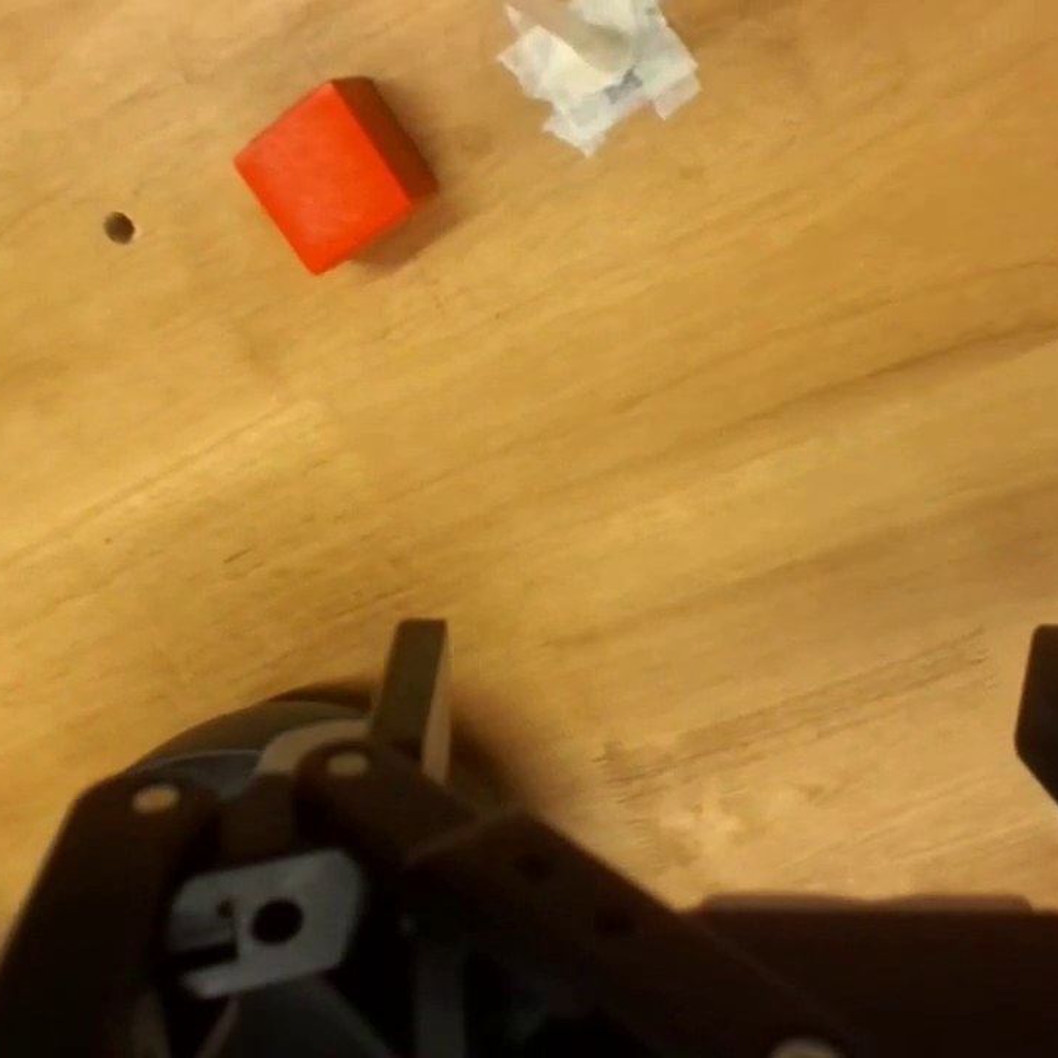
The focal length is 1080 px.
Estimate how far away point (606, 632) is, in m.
0.359
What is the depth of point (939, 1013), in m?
0.084
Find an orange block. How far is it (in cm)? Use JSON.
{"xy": [331, 166], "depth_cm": 28.3}
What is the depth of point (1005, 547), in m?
0.322
